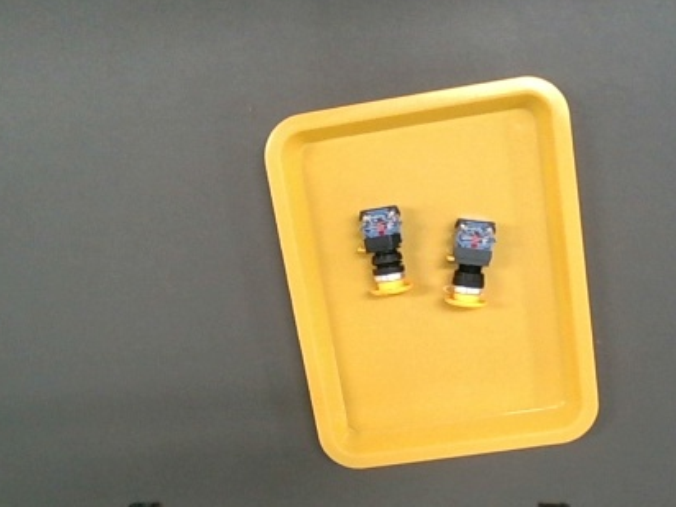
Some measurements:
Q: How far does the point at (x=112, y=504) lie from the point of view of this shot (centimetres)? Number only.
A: 67.1
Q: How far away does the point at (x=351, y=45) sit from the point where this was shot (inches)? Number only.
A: 22.8
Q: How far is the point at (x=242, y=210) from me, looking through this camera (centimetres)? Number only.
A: 61.1
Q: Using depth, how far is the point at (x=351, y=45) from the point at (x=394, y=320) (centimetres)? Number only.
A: 25.3
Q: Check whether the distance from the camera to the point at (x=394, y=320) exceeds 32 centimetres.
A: Yes.
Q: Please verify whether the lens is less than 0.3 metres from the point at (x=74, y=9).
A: No.
